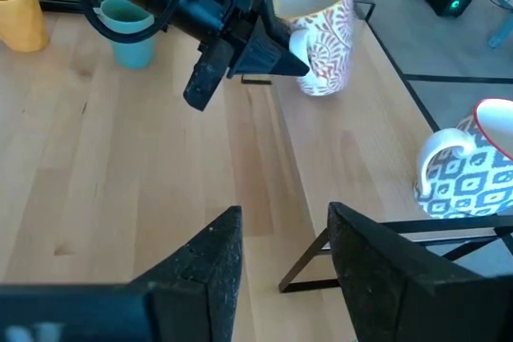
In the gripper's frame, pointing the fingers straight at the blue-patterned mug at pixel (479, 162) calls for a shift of 17.4 cm to the right and 2.6 cm down.
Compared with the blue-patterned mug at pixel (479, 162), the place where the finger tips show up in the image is lower.
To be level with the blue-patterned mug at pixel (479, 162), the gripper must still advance 14.0 cm.
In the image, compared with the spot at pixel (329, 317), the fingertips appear higher.
